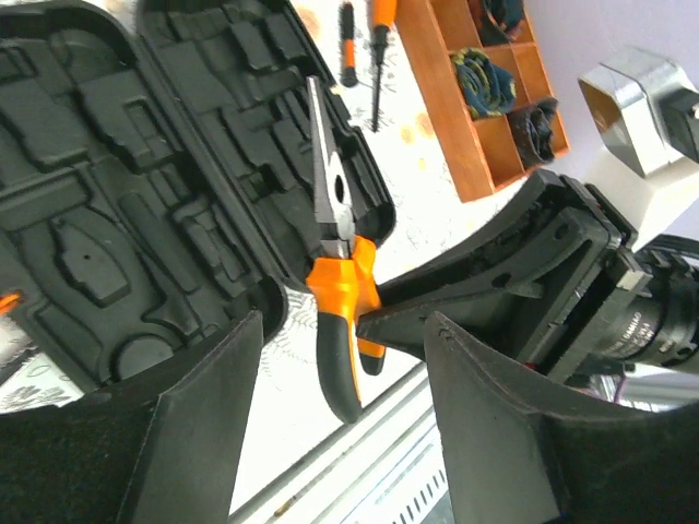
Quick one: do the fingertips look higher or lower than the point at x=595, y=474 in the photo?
higher

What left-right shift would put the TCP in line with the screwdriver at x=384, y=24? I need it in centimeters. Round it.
4 cm right

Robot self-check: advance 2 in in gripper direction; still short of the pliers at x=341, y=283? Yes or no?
no

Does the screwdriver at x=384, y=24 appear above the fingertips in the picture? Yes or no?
yes

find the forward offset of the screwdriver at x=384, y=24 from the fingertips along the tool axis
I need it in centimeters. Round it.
~43 cm

